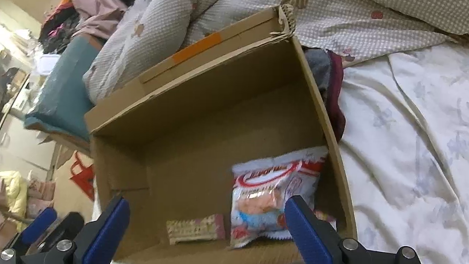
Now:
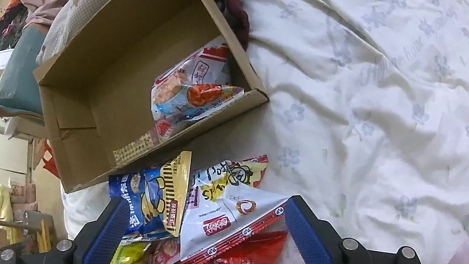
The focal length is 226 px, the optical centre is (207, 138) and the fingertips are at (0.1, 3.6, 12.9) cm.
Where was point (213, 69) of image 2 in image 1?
[305, 183]
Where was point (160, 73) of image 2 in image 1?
[238, 163]
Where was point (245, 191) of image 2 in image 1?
out of view
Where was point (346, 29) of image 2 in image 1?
[433, 159]
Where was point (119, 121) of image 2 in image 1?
[177, 194]
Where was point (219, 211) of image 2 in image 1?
out of view
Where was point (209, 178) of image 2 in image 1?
out of view
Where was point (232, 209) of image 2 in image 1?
out of view
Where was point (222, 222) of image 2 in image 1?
out of view
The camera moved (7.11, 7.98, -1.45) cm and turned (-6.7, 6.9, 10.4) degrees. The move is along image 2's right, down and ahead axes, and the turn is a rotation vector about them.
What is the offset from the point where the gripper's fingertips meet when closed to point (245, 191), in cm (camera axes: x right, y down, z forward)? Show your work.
Same point in image 1: out of view, so can't triangulate
Estimated depth ≈ 18.9 cm
Right of the camera ≈ 3.3 cm
Down from the camera ≈ 4.6 cm
Offset = (right, down, depth) − fingertips = (3.3, 4.6, 18.9) − (0.1, 3.6, 12.9) = (3.2, 1.0, 6.0) cm
Between the fingers? no
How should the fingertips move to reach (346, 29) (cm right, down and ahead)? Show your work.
Same point in image 1: (433, 159)
Lens distortion: too large to triangulate
Estimated depth ≈ 19.1 cm
Right of the camera ≈ 15.3 cm
Down from the camera ≈ -11.8 cm
Offset = (right, down, depth) − fingertips = (15.3, -11.8, 19.1) − (0.1, 3.6, 12.9) = (15.2, -15.4, 6.2) cm
Between the fingers? no
